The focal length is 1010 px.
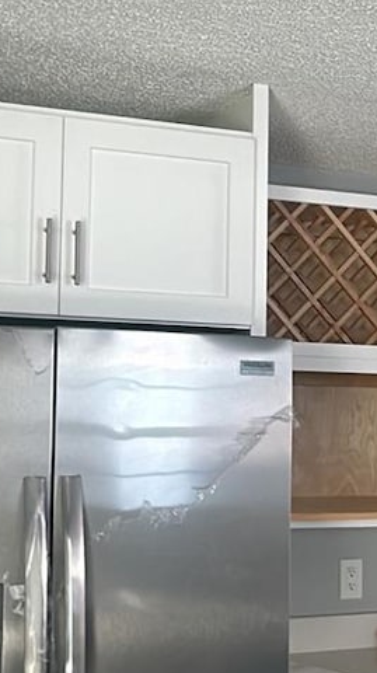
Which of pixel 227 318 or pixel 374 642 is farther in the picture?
pixel 374 642

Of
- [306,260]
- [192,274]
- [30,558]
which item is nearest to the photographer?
[30,558]

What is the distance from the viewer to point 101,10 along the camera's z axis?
6.52ft

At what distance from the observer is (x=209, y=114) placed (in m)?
2.64

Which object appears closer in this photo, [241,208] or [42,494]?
[42,494]

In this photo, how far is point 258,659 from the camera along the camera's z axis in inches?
84.3

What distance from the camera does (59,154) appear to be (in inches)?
87.9

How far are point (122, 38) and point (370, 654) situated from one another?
196 centimetres

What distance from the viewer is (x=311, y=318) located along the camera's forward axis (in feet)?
9.60

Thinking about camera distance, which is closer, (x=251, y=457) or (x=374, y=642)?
(x=251, y=457)

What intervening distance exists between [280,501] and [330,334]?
853 millimetres

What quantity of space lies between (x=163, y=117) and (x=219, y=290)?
1.93 ft

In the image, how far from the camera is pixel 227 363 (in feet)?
7.08

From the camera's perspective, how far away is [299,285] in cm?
291

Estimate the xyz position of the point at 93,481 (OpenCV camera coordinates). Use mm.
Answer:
(-191, 290, 2001)

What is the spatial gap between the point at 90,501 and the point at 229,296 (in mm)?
648

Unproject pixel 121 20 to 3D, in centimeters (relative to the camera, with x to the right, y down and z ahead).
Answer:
(-14, -64, 204)

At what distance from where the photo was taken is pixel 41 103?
2.56 m

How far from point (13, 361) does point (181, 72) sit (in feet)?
2.73

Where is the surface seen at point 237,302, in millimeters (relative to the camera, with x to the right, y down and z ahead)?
(115, -81, 2402)

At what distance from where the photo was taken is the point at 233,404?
2.16 metres

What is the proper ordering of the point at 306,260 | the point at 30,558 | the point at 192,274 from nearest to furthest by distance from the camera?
the point at 30,558 → the point at 192,274 → the point at 306,260

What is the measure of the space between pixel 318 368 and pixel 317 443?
0.42 meters
